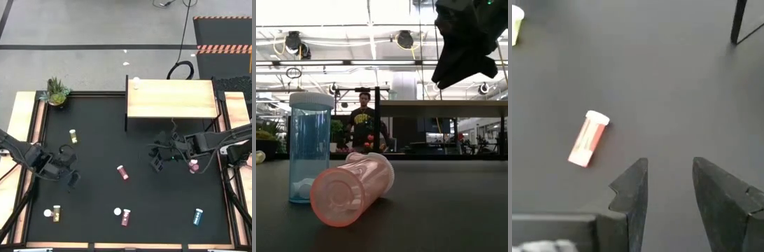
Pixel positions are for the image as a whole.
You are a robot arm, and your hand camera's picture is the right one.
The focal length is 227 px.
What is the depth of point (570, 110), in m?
0.302
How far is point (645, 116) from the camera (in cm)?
27.4
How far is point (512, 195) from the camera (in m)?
0.278
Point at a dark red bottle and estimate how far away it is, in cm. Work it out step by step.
Location: (589, 138)
Edges: (578, 164), (599, 112)
Apparent size = √((599 − 578)² + (164 − 112)²) = 56 px
Real size ≈ 6.3 cm
Depth = focal length × real size ÷ apparent size = 227 × 6.3 ÷ 56 = 25.5 cm
